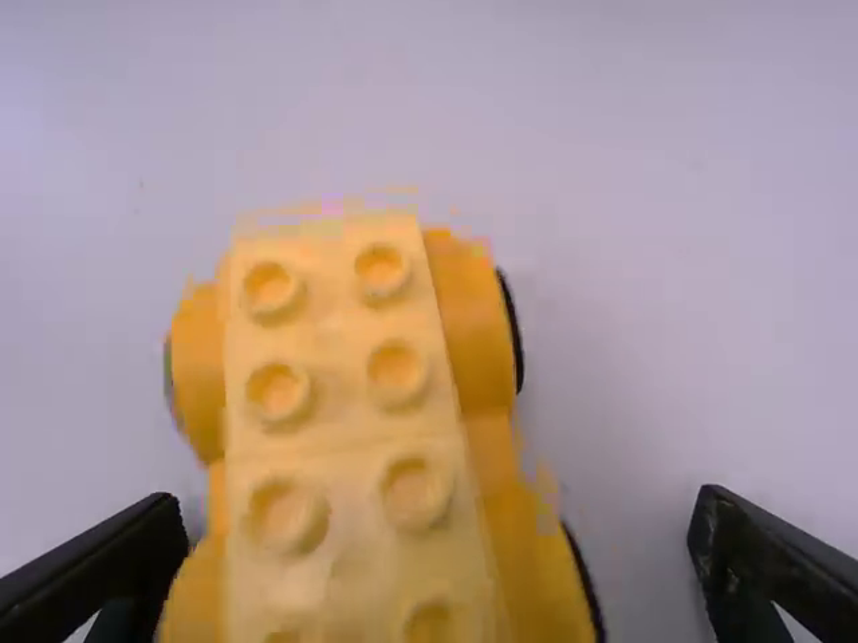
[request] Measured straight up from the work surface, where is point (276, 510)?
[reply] 1.7 inches
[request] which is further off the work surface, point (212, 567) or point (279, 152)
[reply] point (212, 567)
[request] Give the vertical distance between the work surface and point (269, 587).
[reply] 1.7 inches
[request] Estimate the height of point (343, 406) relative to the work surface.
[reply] 1.7 inches
